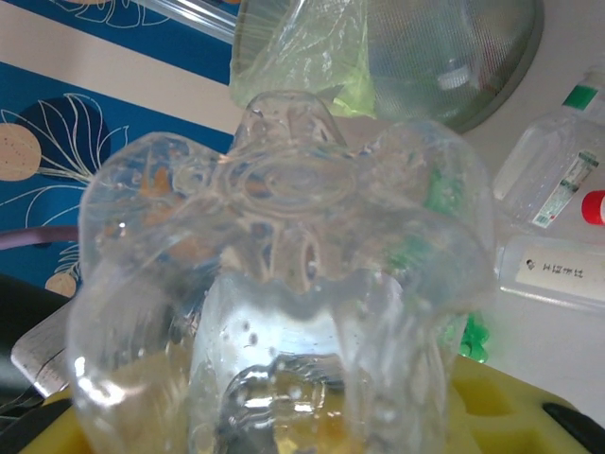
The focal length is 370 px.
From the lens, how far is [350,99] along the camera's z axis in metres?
0.385

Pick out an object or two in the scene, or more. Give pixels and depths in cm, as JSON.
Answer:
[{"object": "bin", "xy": [444, 57], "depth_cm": 36.8}]

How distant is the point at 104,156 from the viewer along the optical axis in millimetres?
720

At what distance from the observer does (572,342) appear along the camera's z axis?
326 mm

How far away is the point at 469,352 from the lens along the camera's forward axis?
0.371 m

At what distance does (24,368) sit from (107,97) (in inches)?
27.09

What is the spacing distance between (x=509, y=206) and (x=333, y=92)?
207 mm

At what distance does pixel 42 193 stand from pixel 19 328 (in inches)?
24.08

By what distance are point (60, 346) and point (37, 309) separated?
2.3 centimetres

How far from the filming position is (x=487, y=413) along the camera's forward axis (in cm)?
6.3

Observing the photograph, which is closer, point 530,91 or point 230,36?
point 530,91

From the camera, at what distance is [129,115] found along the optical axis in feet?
2.439

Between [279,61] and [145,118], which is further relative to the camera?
[145,118]

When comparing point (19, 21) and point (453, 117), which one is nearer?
point (453, 117)

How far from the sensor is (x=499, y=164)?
1.395 ft

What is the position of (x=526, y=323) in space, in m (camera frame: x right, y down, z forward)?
(0.223, 0.096, 0.363)

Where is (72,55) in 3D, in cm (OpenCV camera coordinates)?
(-43.3, -32.6, 69.7)

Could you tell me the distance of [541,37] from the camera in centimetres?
40.9
